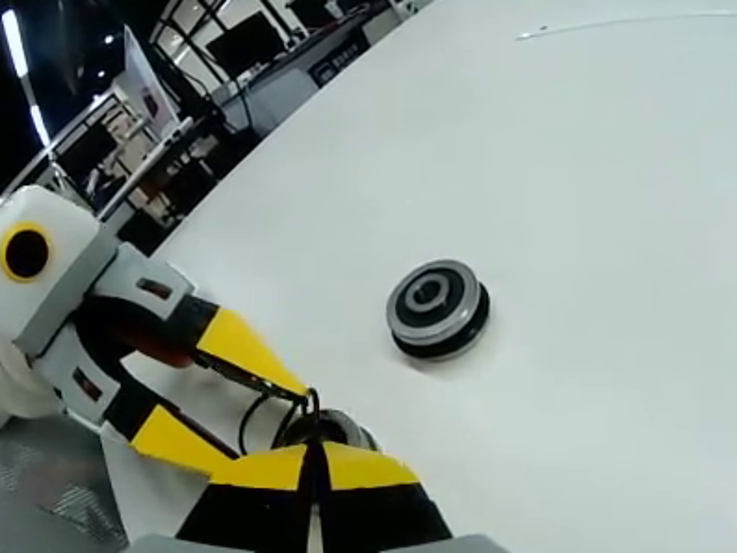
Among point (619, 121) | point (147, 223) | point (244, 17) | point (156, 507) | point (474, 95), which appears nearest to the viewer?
point (156, 507)

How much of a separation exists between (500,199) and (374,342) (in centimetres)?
10.4

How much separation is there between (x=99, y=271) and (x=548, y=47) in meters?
0.42

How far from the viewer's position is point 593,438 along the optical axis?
10.3cm

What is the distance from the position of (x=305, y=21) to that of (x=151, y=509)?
356.0cm

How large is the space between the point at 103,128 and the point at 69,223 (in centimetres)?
399.4

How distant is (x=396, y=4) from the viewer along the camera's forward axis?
6.776 ft

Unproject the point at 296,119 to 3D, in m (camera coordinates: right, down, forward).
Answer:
(-0.119, -0.272, 0.635)

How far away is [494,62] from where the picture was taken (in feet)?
1.15

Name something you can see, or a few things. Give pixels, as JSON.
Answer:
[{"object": "thin black rubber ring", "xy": [247, 412]}]

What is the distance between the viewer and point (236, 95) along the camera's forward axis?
7.592 ft

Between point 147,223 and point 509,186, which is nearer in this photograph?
point 509,186

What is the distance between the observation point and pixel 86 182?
3.12 meters

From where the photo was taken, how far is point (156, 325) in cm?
14.8

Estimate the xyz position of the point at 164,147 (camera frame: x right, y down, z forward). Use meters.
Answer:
(-0.382, -0.248, 0.645)

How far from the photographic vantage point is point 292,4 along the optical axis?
293.8 centimetres

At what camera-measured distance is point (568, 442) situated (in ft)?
0.35

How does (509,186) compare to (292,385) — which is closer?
(292,385)
